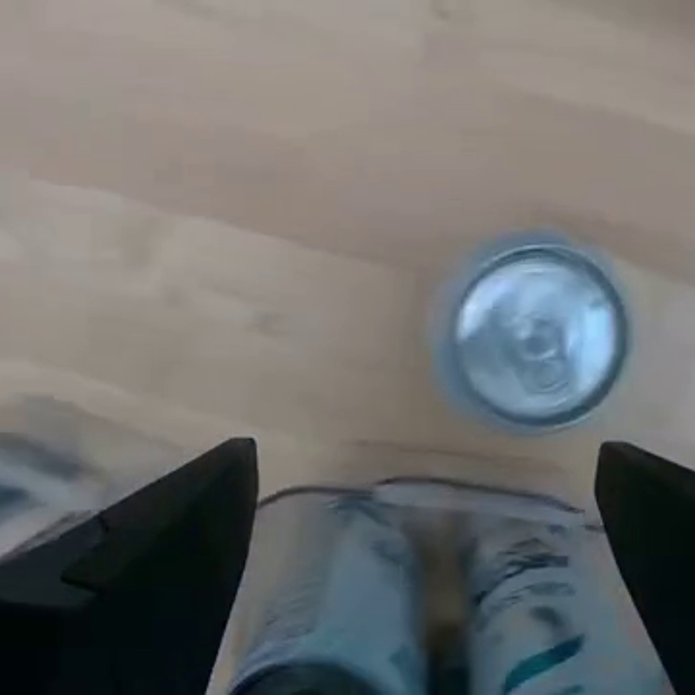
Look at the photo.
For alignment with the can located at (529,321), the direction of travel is right.
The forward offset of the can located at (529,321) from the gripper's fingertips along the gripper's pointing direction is eight centimetres.
